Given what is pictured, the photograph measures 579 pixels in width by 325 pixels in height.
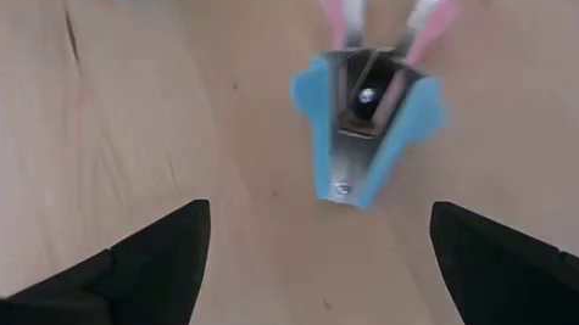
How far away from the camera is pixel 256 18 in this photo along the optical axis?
162mm

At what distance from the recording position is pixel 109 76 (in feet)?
0.56

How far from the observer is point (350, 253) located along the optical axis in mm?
152

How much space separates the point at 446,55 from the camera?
0.492ft

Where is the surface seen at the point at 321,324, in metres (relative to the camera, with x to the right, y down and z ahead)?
(0.012, 0.062, 0.153)

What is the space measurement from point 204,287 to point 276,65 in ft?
0.31

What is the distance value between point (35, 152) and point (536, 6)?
0.21 meters

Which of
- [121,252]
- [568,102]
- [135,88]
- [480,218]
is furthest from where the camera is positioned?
[135,88]

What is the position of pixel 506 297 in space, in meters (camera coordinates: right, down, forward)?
(0.042, 0.026, 0.077)

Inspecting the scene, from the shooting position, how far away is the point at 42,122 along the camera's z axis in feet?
0.58

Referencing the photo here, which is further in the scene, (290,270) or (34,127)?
(34,127)

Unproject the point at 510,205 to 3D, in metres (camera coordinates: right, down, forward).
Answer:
(0.080, 0.015, 0.144)

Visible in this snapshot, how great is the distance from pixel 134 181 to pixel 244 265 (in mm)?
59

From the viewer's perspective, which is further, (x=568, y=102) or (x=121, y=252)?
(x=568, y=102)

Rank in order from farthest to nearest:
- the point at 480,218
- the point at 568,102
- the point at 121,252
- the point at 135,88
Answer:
the point at 135,88, the point at 568,102, the point at 480,218, the point at 121,252

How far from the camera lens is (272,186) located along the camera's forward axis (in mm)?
158

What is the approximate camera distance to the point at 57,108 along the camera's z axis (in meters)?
0.17

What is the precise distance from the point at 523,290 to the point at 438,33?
0.347ft

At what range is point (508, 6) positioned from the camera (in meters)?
0.15

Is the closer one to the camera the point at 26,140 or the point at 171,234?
the point at 171,234

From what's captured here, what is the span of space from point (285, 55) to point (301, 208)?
0.06 metres

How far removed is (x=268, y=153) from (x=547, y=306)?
10.9cm

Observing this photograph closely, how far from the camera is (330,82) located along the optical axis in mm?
135
